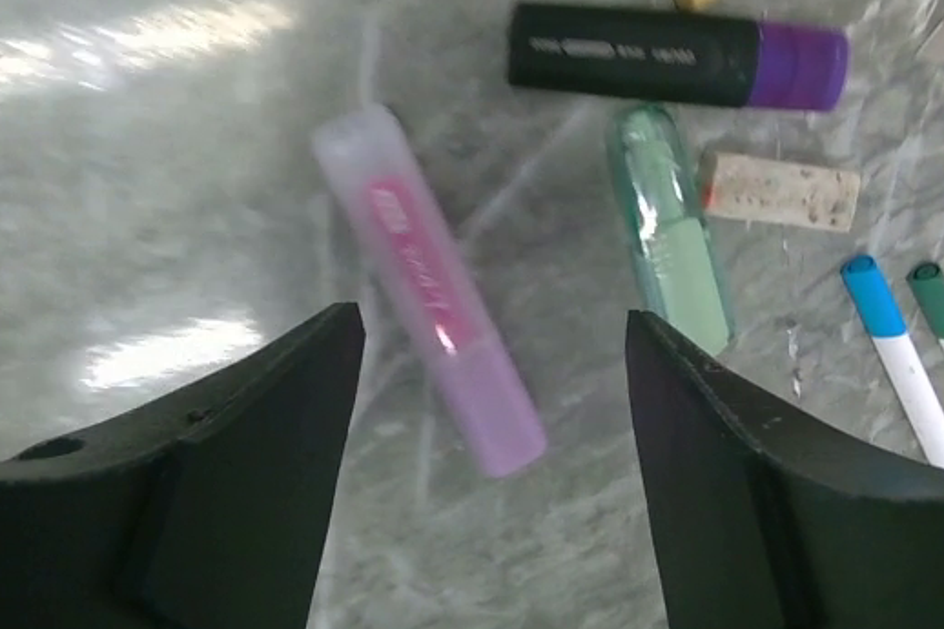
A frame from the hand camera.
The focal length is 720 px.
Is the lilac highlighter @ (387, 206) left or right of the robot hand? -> Left
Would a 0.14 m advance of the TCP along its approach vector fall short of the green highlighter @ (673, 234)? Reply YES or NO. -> NO
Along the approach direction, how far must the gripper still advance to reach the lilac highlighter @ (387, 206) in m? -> 0.049 m
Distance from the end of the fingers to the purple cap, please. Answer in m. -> 0.132 m
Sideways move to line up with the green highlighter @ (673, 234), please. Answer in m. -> Right 0.053 m
